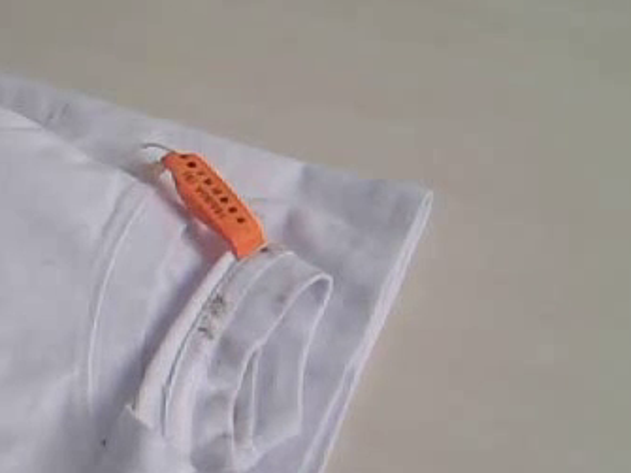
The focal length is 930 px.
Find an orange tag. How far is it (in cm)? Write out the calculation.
Location: (210, 196)
Edges: (165, 154), (258, 247)
Span in the image = √((258 − 165)² + (247 − 154)²) = 132 px
Real span ≈ 5.4 cm
Distance = focal length × real span / span in the image = 930 × 5.4 / 132 = 38.0 cm
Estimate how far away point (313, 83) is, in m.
0.42
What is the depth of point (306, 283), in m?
0.34
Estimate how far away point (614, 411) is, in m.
0.33
